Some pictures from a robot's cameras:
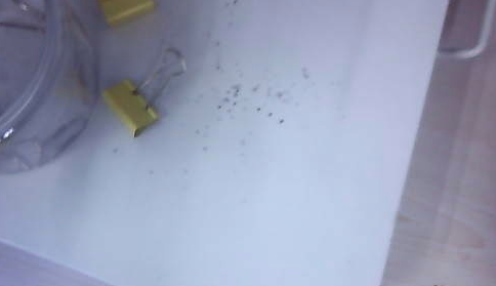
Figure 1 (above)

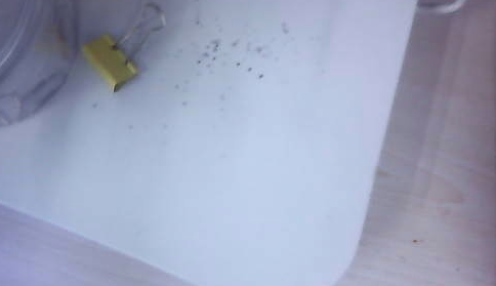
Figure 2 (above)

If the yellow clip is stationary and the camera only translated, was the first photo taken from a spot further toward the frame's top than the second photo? yes
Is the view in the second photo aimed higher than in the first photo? no
